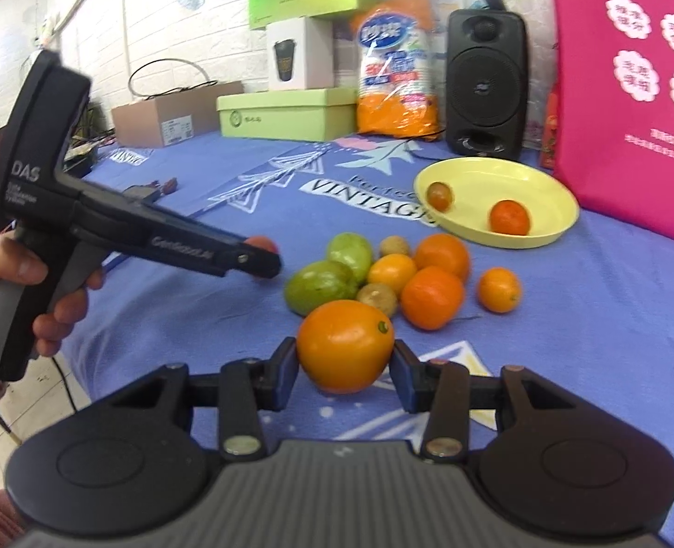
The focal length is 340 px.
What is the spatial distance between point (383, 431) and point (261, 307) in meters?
0.131

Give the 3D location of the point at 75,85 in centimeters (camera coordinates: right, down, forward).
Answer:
(-11.9, -8.4, 10.4)

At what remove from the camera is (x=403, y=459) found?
0.054 metres

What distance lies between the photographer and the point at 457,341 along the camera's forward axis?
0.200m

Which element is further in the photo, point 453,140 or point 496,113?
point 453,140

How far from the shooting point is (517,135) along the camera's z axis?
1.383 feet

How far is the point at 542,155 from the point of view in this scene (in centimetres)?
42.2

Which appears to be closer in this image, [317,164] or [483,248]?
[483,248]

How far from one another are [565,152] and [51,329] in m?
0.485

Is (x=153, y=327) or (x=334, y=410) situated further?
(x=153, y=327)

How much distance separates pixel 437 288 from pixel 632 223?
12.47 inches

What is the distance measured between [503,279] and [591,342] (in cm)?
8.1

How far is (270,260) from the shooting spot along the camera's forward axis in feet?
0.734

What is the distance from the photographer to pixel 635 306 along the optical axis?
0.205 meters

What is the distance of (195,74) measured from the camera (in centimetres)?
86.1

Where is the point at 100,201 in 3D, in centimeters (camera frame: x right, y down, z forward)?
(-10.5, -3.1, 12.5)

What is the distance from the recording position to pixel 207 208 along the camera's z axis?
381mm
